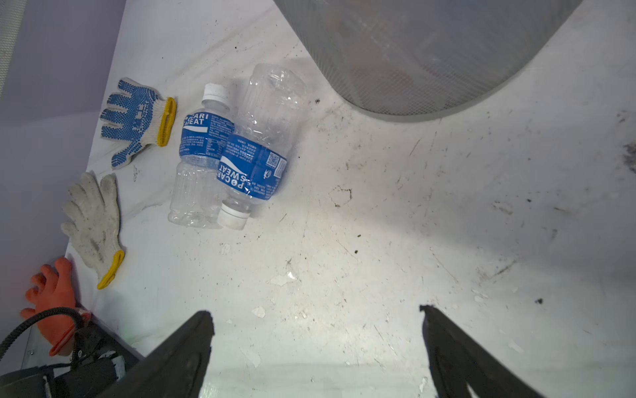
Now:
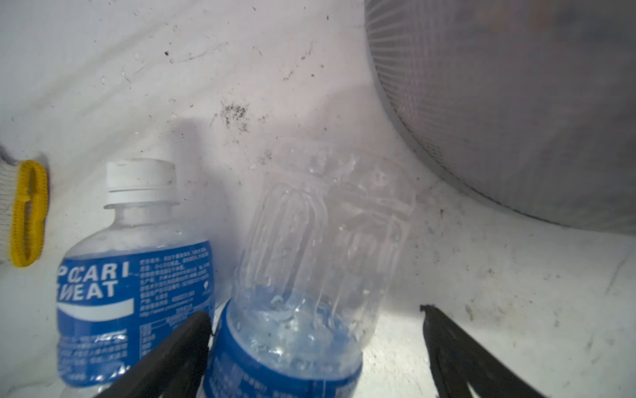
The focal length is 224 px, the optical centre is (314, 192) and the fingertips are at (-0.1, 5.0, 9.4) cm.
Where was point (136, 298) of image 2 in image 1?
[208, 127]
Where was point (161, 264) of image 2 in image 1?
[218, 120]
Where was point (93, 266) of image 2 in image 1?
[197, 114]
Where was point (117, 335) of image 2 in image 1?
[201, 138]
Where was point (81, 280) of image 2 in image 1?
[192, 117]
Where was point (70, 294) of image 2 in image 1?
[188, 122]
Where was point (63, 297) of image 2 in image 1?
[186, 124]
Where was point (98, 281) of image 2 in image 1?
[197, 118]
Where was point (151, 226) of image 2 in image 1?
[217, 110]
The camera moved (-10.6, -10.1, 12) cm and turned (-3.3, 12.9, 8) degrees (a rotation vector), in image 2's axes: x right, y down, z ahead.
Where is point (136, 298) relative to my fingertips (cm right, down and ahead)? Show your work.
Same point in image 1: (208, 127)
Lens distortion: small, but non-square pixels can throw off triangulation
Depth by eye: about 9.1 cm
Right of the camera: about -7.3 cm
Down from the camera: about 4.0 cm
Offset = (right, down, depth) - fingertips = (-7.3, 4.0, 9.1) - (-0.1, 5.0, 9.4) = (-7.2, -1.0, -0.3) cm
Would the fingertips close on that exact spot? no
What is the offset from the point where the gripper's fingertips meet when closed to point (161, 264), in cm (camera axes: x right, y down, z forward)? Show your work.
Same point in image 1: (218, 120)
Lens distortion: small, but non-square pixels can throw off triangulation
Depth by eye: about 9.8 cm
Right of the camera: about -6.7 cm
Down from the camera: about 2.9 cm
Offset = (right, down, depth) - fingertips = (-6.7, 2.9, 9.8) - (-0.1, 5.0, 9.4) = (-6.6, -2.1, 0.4) cm
Would the fingertips close on that exact spot? no
